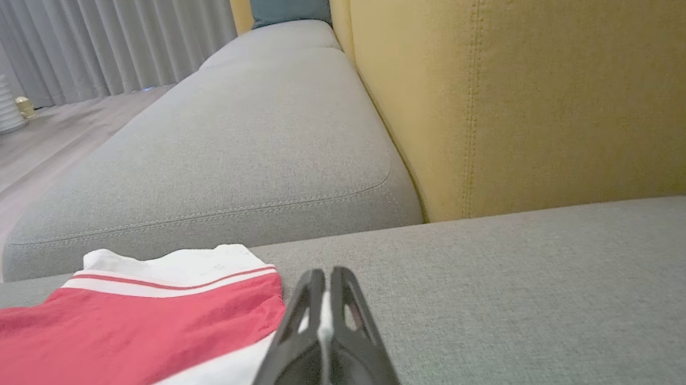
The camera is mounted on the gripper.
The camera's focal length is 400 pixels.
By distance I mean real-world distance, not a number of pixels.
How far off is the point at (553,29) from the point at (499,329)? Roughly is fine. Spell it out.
twenty-seven centimetres

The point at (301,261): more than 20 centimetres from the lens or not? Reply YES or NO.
YES

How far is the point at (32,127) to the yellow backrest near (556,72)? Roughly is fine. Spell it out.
three hundred forty-seven centimetres

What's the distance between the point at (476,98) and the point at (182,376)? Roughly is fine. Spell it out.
thirty-four centimetres

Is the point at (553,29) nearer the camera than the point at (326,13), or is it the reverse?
the point at (553,29)

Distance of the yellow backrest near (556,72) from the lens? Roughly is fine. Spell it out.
thirty-seven centimetres

